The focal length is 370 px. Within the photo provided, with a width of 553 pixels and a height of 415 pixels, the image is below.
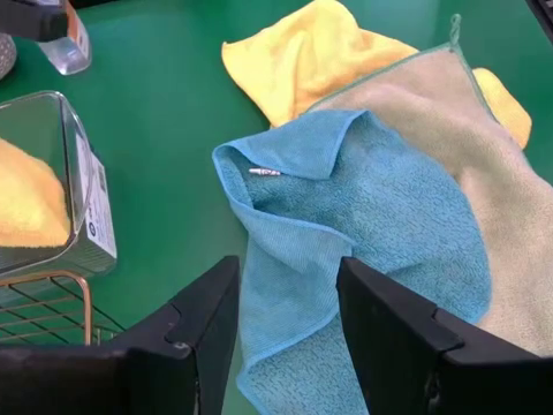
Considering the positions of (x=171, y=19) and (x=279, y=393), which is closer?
(x=279, y=393)

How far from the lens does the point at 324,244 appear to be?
0.294m

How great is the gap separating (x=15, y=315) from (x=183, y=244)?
6.85 inches

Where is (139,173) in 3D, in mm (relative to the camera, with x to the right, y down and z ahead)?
(-147, -36, 389)

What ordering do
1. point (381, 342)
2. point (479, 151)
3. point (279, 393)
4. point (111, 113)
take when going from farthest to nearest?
point (111, 113)
point (479, 151)
point (279, 393)
point (381, 342)

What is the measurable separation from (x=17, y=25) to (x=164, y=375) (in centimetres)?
25.5

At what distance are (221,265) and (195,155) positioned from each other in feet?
1.030

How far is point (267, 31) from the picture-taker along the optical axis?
436mm

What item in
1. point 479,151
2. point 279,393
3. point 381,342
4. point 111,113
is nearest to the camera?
point 381,342

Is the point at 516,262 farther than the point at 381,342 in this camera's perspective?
Yes

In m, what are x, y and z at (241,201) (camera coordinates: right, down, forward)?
(-0.031, -0.005, 0.319)

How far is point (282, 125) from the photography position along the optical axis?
34.5 centimetres

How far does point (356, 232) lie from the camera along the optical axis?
0.311 metres

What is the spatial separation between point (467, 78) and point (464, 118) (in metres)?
0.052

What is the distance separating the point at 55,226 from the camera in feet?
0.891

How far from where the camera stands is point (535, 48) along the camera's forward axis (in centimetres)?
42.2

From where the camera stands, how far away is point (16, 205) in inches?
9.82

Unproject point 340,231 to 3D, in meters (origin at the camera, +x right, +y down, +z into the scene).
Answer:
(0.052, 0.020, 0.312)

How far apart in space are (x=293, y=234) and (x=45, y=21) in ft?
0.723

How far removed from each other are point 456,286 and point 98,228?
0.975ft

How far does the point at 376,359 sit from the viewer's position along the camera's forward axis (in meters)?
0.080

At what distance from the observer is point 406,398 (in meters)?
0.068
